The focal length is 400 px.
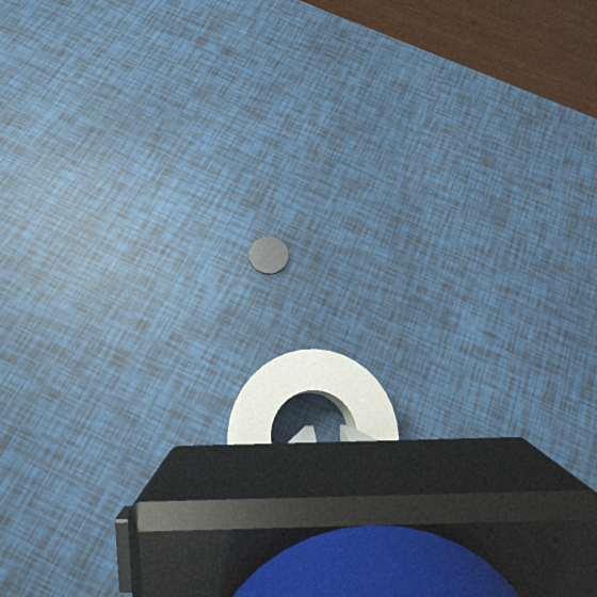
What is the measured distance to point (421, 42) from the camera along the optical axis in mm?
1046

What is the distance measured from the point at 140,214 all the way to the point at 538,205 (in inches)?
7.81

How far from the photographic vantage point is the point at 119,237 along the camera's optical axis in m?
0.182

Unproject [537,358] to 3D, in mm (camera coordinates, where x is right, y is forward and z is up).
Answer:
(109, 180, -27)

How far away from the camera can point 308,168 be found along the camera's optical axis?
19.9 centimetres

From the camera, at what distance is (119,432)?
0.158 m

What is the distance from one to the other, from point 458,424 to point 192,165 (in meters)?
0.172

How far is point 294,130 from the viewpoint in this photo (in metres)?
0.205

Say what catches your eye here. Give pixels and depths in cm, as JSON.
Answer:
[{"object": "coin", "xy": [269, 255], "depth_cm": 18.2}]

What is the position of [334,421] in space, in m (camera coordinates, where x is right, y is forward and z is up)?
(0.015, 0.165, -0.051)

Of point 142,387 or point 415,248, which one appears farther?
point 415,248

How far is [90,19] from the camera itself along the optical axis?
8.50 inches

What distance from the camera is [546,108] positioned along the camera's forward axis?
8.72 inches

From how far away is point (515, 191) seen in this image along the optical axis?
204 mm

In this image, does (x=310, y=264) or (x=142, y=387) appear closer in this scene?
(x=142, y=387)

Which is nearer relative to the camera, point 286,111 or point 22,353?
point 22,353

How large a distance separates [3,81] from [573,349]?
307 millimetres

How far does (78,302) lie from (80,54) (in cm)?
13.7
